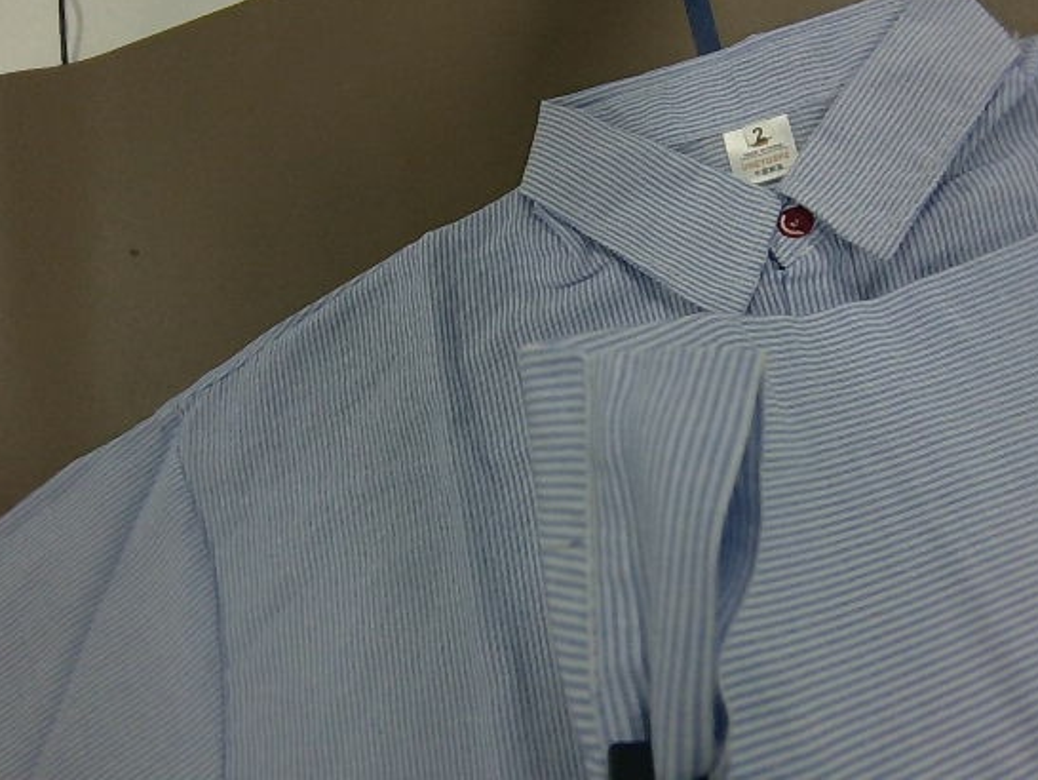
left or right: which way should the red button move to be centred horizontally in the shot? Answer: left
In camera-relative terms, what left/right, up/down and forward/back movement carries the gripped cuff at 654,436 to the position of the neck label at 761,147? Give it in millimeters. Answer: 55 right, 91 up, 163 forward
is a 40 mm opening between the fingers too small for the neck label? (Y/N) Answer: N
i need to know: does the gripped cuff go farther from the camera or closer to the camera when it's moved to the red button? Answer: farther
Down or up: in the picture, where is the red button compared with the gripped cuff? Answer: up
